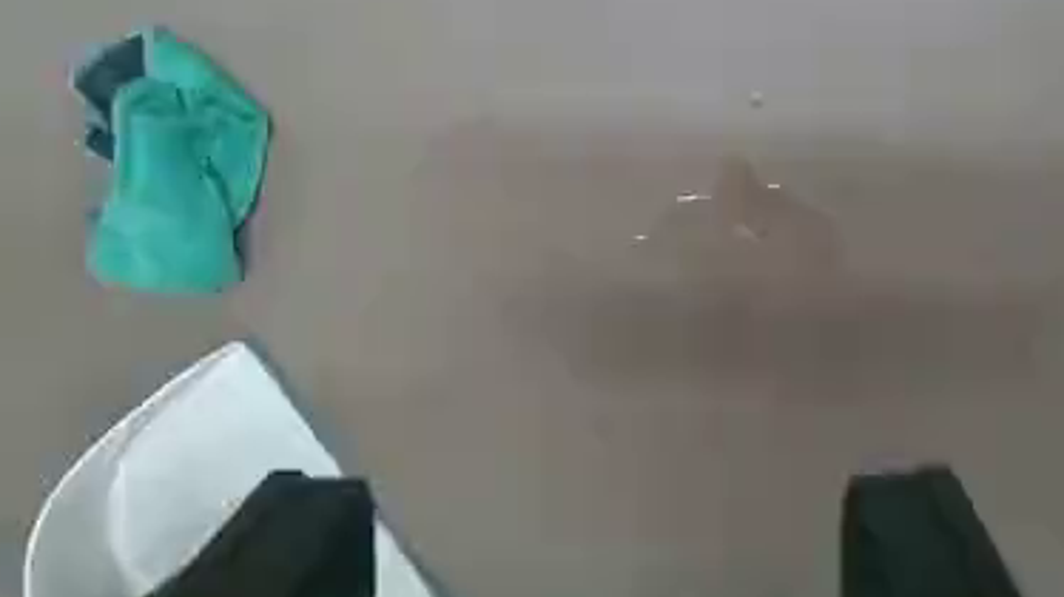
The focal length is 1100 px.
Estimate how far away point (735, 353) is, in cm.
59.3
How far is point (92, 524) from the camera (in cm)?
60.3
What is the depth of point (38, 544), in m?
0.572
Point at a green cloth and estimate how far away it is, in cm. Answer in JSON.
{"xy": [194, 132], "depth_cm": 55.7}
